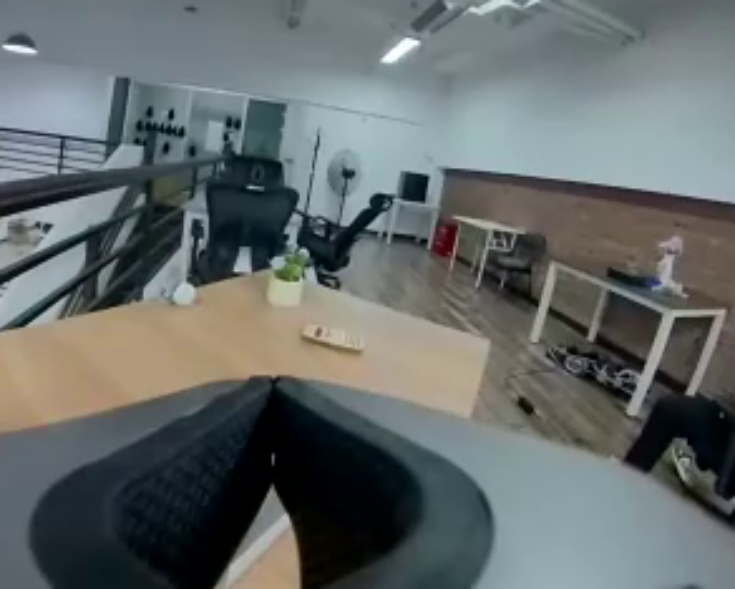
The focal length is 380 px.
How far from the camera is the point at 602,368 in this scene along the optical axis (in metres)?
2.600

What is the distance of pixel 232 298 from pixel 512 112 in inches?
174.50

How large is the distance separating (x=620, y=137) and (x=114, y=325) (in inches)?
151.50

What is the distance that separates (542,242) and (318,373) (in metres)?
3.809

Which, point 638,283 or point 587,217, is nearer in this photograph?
point 638,283

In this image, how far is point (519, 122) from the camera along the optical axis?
4.150 meters

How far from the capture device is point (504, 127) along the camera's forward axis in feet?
14.413

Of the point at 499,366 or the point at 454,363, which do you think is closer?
the point at 454,363

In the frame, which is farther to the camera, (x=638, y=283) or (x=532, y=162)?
(x=532, y=162)

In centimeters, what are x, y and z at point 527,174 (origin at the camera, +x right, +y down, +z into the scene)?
(183.3, -125.5, 411.2)

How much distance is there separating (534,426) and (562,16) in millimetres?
3090

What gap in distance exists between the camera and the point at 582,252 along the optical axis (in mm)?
3553

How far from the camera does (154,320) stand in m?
0.822

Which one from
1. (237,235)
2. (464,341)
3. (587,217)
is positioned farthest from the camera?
(587,217)

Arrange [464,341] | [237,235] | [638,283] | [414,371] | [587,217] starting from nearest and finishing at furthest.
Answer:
[414,371], [464,341], [237,235], [638,283], [587,217]

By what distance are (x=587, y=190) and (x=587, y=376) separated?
1793 millimetres

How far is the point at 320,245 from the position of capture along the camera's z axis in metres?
3.017

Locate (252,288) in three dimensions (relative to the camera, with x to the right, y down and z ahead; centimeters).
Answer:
(-35.1, -1.1, 115.9)

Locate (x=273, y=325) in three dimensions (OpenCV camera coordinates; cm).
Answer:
(-23.5, 8.5, 96.5)

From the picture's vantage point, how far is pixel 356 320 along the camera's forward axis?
3.648 feet

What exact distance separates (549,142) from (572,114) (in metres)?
0.391

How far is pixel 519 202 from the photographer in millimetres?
4350

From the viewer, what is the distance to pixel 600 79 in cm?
305.8
